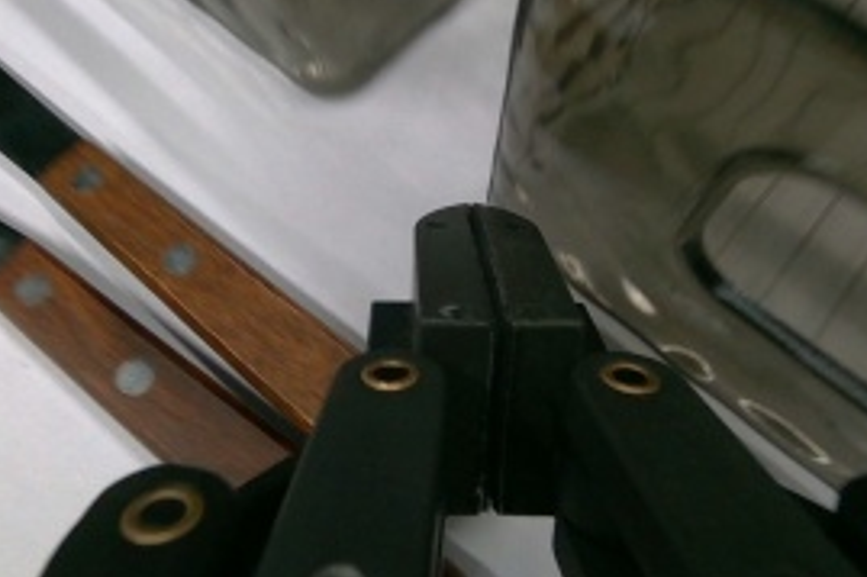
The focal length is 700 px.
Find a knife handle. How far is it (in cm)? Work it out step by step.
Pixel: (282, 349)
Endpoints: (172, 306), (225, 250)
Span in the image = sqrt((225 - 172)^2 + (306 - 250)^2) = 77 px
Real span ≈ 1.3 cm
Distance = focal length * real span / span in the image = 700 * 1.3 / 77 = 11.8 cm
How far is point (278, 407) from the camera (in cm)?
11.2
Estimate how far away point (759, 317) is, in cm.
9.3
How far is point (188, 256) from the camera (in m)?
0.124
